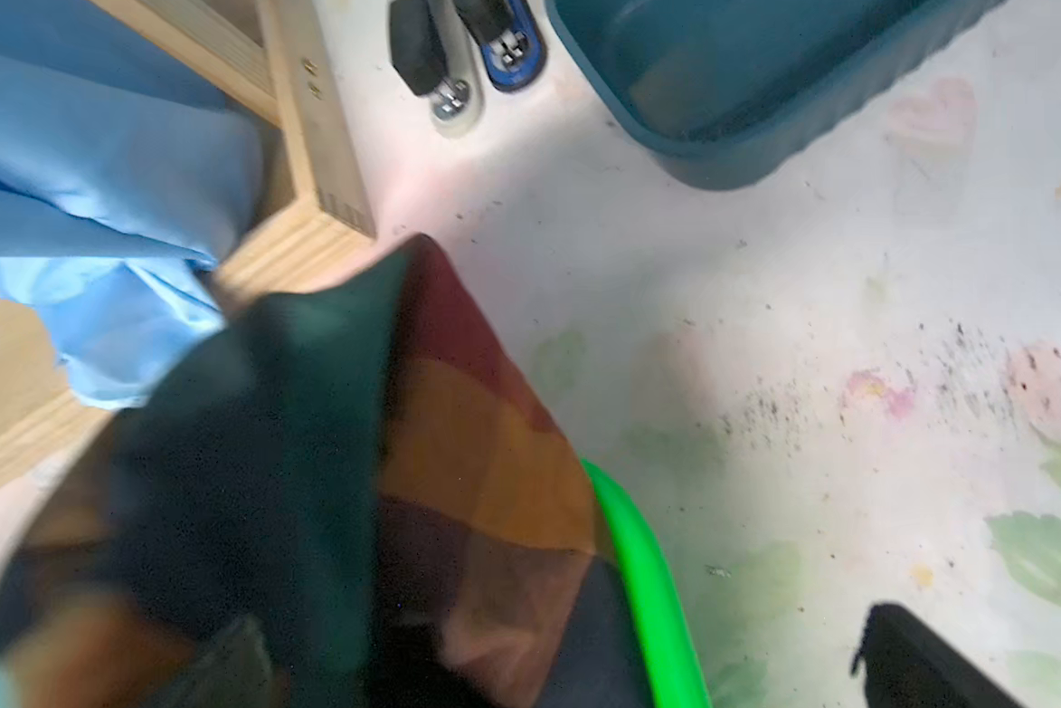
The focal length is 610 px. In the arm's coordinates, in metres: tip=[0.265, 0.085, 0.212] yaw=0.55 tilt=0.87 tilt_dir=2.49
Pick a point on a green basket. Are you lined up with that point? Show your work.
Green basket: pixel (673, 668)
Going straight down, the gripper lands at: (736, 557)
Error right in the picture: about -0.007 m
Error up in the picture: about -0.024 m
Picture right, in the arm's axes = (cos(yaw), sin(yaw)) = (cos(0.55), sin(0.55)) = (0.853, 0.523)
Picture up, in the arm's axes = (-sin(yaw), cos(yaw)) = (-0.523, 0.853)
Move = error right * picture right + error up * picture up = -0.007 * (0.853, 0.523) + (-0.024) * (-0.523, 0.853) = (0.007, -0.024) m
Target = tip + move = (0.265, 0.085) + (0.007, -0.024) = (0.272, 0.061) m
Length of the move = sqrt(0.007^2 + (-0.024)^2) = 0.025 m
Lined up (within 0.02 m)? 0.025 >= 0.02, so no
